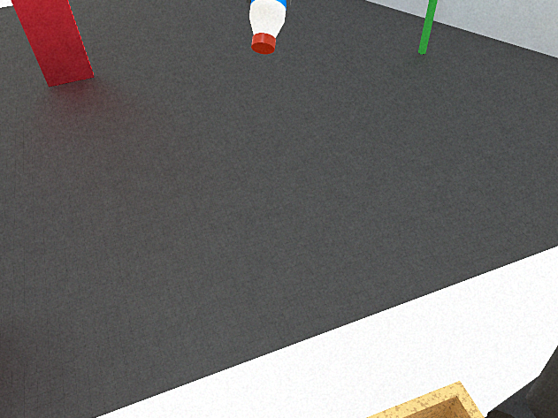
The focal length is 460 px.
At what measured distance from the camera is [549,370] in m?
0.382

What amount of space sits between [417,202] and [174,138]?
4.232 ft

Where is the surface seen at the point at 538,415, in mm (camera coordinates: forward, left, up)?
(405, -226, -180)

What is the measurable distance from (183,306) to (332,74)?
5.860ft

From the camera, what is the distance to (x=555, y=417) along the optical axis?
38.7cm

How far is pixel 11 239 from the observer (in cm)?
197.4

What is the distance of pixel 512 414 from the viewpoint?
417 mm

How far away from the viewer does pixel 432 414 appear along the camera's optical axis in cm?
40.6

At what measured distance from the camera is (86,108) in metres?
2.662

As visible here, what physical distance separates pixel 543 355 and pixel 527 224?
1.504 meters

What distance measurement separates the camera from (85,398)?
58.71 inches

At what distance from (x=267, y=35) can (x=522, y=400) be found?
48.1 centimetres

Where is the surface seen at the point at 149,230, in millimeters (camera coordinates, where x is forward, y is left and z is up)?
(1994, 568, -93)

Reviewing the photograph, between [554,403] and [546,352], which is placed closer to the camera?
[554,403]

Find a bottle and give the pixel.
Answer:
(266, 22)

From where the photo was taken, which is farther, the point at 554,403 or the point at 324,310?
the point at 324,310

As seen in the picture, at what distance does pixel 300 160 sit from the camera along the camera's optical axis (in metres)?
2.295
